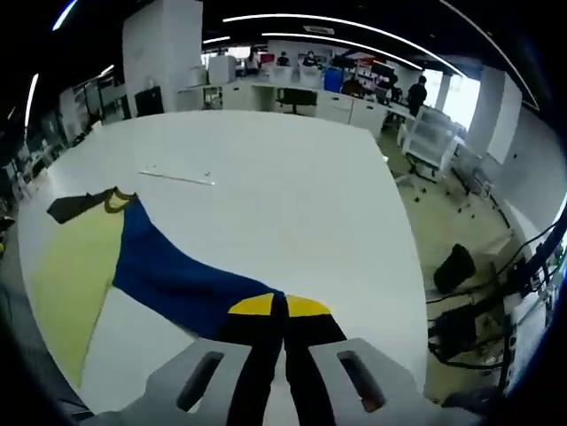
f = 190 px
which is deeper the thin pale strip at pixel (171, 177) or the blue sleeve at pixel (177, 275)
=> thin pale strip
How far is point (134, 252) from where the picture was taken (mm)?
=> 260
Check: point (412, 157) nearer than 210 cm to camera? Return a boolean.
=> True
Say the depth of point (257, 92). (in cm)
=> 203
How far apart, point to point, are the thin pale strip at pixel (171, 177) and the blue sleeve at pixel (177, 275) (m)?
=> 0.29
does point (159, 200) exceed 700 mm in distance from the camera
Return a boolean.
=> False
